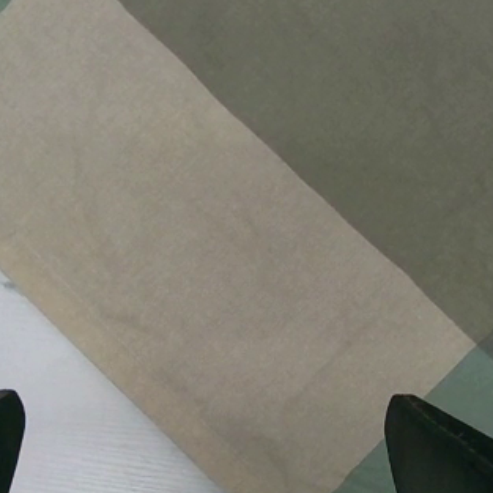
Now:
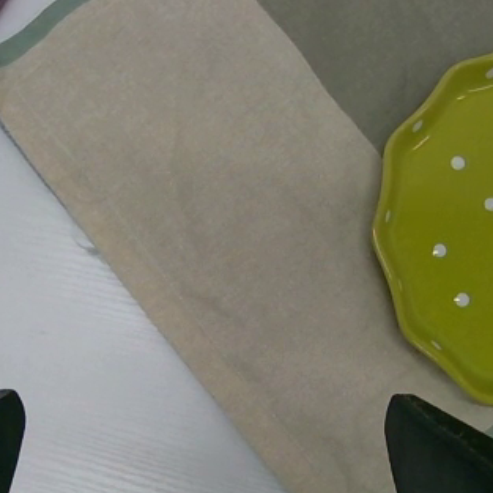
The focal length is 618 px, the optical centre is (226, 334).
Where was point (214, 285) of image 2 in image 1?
[132, 304]
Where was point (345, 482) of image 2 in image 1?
[283, 477]
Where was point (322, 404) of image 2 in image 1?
[250, 404]
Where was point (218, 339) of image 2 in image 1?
[142, 355]
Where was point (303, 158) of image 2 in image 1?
[201, 167]
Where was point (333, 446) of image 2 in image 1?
[267, 444]
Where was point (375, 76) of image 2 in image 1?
[262, 77]
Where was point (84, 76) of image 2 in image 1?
out of view
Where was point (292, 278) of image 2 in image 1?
[205, 286]
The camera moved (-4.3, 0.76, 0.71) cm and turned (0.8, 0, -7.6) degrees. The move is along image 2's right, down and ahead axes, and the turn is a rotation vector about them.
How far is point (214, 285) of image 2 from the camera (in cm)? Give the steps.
Match in image 1: (132, 304)
Lens distortion: small
With the camera's turn undone = (132, 304) rotated by (-0.8, 0, 7.6) degrees = (136, 300)
Shift in x = 136 - 214 = -78 px
Pixels from centre = 136 - 226 = -90 px
Depth = (focal length · move right - pixels from centre · move ahead) / shift = (618 · (-4.3) - (-90) · 0.71) / (-78) = (-2657.4 - (-63.9)) / (-78) = -2593.5 / (-78) = 33.2 cm
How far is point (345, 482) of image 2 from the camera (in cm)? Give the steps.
Match in image 1: (283, 477)
Lens distortion: small
With the camera's turn undone = (283, 477) rotated by (-0.8, 0, 7.6) degrees = (263, 492)
Shift in x = 263 - 345 = -82 px
Pixels from centre = 263 - 226 = 37 px
Depth = (focal length · move right - pixels from centre · move ahead) / shift = (618 · (-4.3) - 37 · 0.71) / (-82) = (-2657.4 - 26.27) / (-82) = -2683.67 / (-82) = 32.7 cm
